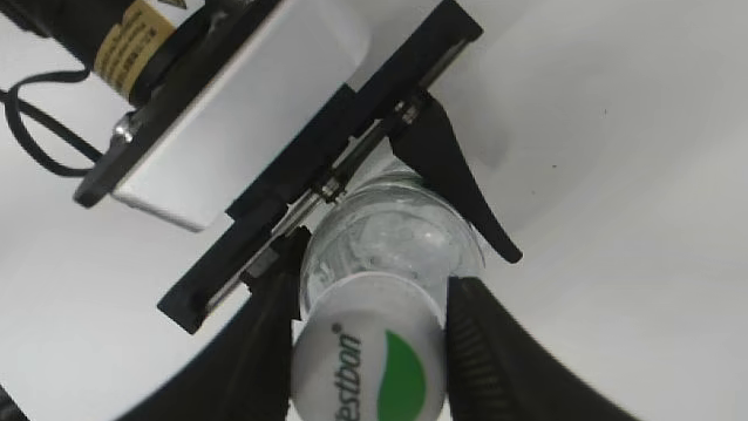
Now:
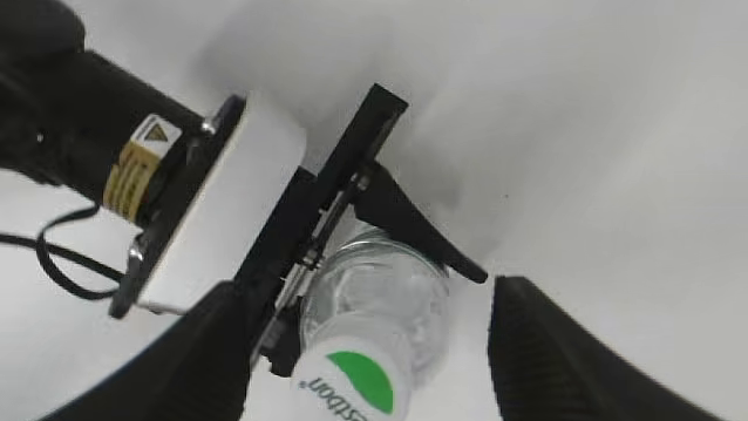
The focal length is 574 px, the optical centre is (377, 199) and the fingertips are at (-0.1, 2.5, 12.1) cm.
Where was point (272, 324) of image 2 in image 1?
[263, 251]
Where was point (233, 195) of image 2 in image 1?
[263, 92]
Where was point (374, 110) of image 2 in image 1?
[440, 29]
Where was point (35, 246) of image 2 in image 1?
[5, 101]
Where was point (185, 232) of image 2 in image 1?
[190, 123]
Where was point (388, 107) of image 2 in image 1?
[457, 29]
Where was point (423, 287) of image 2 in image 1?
[456, 253]
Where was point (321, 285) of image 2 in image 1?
[337, 226]
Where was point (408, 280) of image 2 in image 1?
[440, 241]
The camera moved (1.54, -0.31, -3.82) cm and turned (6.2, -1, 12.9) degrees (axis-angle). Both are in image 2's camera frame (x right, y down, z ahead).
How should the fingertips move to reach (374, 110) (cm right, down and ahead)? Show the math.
Match in image 1: (440, 29)
Lens distortion: small
With the camera's turn undone = (440, 29) rotated by (-6.2, 1, -12.9) degrees = (417, 83)
Parallax in x = 417 - 374 = 43 px
Pixels from centre = 417 - 377 = 40 px
Depth = (focal length * move right - pixels from centre * move ahead) / parallax = (574 * 1.54 - 40 * (-3.82)) / 43 = (883.96 - (-152.8)) / 43 = 1036.76 / 43 = 24.1 cm
Right of the camera = (x - centre x) * depth / focal length = (374 - 377) * 24.1 / 574 = -0.1 cm
Down from the camera = (y - centre y) * depth / focal length = (110 - 199) * 24.1 / 574 = -3.7 cm
Offset = (right, down, depth) - fingertips = (-0.1, -3.7, 24.1) - (-0.1, 2.5, 12.1) = (0.0, -6.2, 12.0) cm
If I closed now, would that point be between the fingertips? no
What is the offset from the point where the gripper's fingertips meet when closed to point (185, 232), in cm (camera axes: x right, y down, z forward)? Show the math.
Match in image 1: (190, 123)
Lens distortion: small, but the shift is too small to rely on once the turn is undone
Depth by eye: about 16.8 cm
Right of the camera = (x - centre x) * depth / focal length = (185 - 377) * 16.8 / 574 = -5.6 cm
Down from the camera = (y - centre y) * depth / focal length = (232 - 199) * 16.8 / 574 = 1.0 cm
Offset = (right, down, depth) - fingertips = (-5.6, 1.0, 16.8) - (-0.1, 2.5, 12.1) = (-5.5, -1.5, 4.7) cm
If I closed now, would that point be between the fingertips? no
